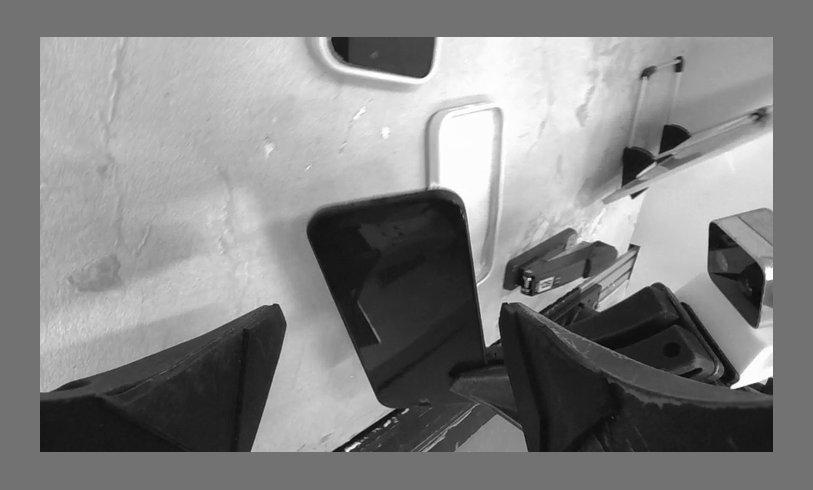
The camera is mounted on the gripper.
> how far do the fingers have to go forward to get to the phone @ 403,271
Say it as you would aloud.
Three centimetres
